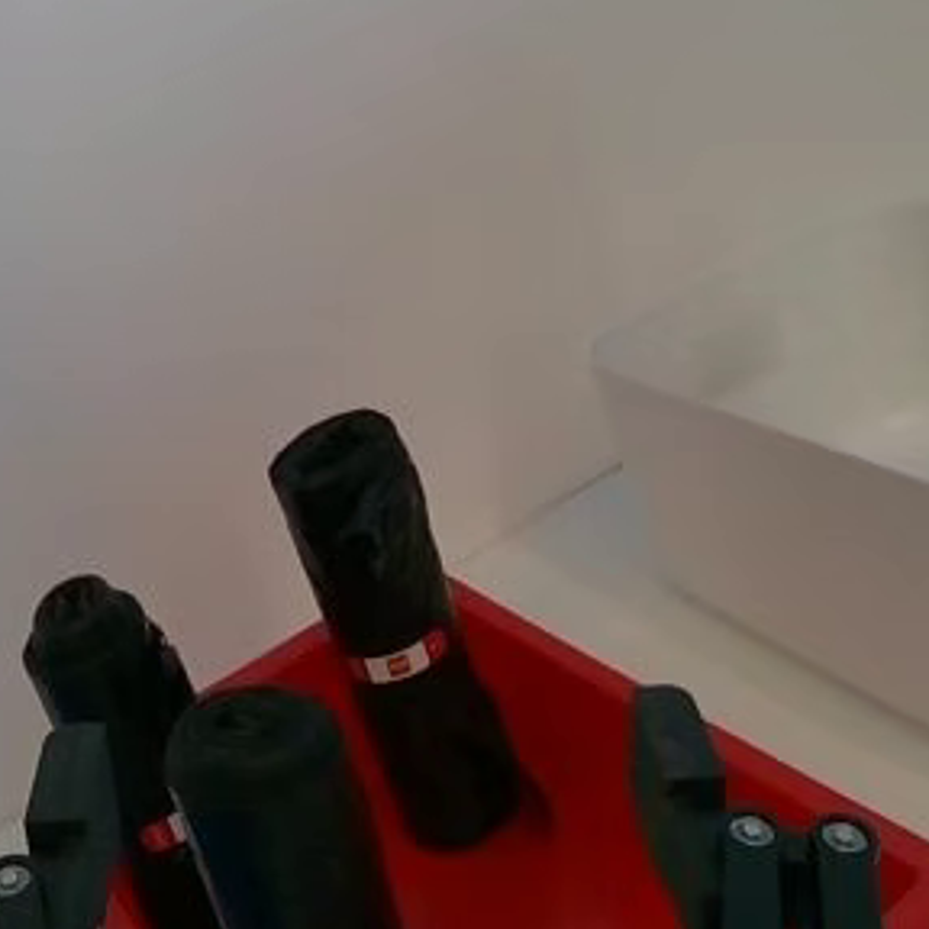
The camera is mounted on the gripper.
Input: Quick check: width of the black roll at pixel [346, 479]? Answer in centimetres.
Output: I'd put it at 3.9 cm.
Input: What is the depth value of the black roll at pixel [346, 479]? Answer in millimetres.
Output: Roughly 393 mm from the viewpoint.
